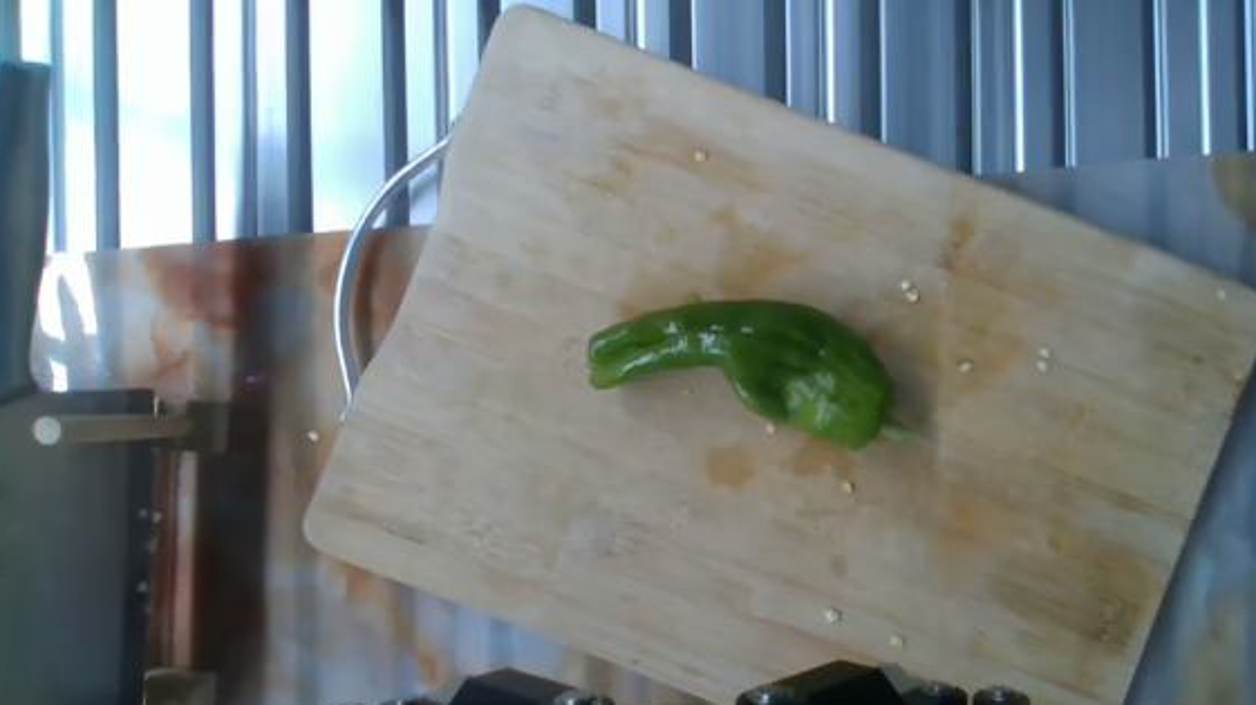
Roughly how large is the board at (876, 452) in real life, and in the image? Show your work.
Actual size ≈ 32.9 cm
Edge pixels: (416, 275), (1172, 567)
Apparent size = sqrt((1172 - 416)^2 + (567 - 275)^2) = 810 px
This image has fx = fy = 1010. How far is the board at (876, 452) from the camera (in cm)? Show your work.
Depth = focal length * actual size / apparent size = 1010 * 32.9 / 810 = 41.0 cm
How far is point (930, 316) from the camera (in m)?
0.410
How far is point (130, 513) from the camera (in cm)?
40.1
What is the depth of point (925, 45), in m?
0.429
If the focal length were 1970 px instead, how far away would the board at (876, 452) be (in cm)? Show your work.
Depth = focal length * actual size / apparent size = 1970 * 32.9 / 810 = 80.0 cm
